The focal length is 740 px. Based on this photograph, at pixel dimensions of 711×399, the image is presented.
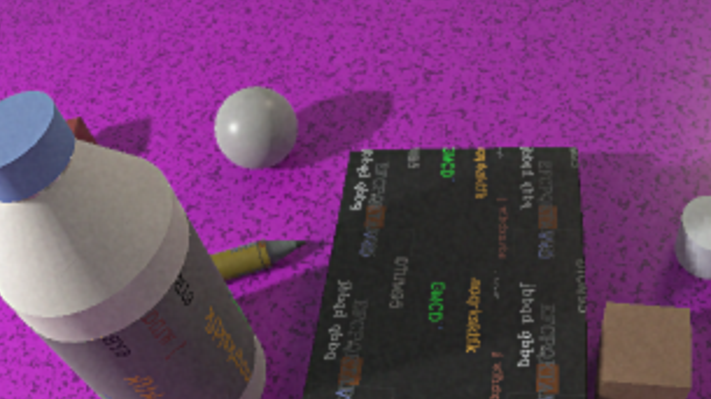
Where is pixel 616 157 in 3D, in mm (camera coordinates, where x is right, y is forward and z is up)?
(120, 328, 21)

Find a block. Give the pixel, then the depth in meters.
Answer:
(642,362), 0.230 meters

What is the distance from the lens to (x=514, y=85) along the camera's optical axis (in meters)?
0.370

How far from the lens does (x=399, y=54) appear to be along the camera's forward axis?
1.316 feet

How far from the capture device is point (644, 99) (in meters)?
0.349

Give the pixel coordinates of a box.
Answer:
(448, 358)

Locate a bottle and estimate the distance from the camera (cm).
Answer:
[113,276], 19.6 cm

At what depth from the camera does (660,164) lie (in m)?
0.321

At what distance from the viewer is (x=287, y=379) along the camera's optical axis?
0.285 metres

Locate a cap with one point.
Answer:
[709,236]

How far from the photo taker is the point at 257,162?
0.344 m

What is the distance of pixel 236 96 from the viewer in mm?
341

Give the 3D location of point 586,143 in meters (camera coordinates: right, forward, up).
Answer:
(0.108, 0.336, 0.027)

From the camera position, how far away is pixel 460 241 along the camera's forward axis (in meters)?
0.285

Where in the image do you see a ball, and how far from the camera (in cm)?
(255, 127), 33.4 cm
